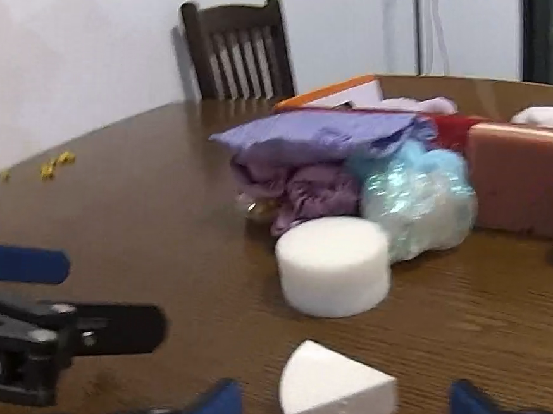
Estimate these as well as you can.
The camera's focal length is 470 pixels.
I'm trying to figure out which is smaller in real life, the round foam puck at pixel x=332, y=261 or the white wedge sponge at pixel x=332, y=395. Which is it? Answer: The white wedge sponge.
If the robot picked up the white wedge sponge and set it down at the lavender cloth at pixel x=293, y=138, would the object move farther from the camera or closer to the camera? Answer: Farther.
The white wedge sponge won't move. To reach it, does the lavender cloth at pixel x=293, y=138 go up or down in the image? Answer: Down.
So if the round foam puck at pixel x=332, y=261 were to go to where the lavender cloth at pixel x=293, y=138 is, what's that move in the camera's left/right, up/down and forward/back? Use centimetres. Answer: Left 2.7 centimetres / up 8.0 centimetres / forward 5.9 centimetres.
